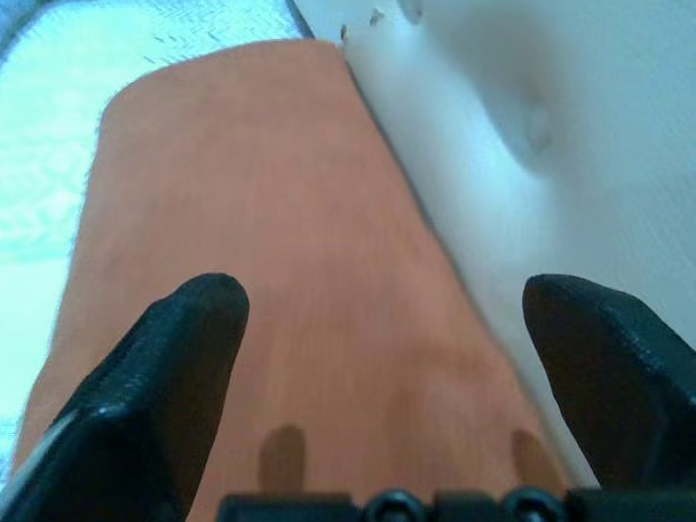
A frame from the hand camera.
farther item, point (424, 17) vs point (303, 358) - point (424, 17)
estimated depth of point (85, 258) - 26.3 centimeters
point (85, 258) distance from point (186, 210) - 6.5 centimeters
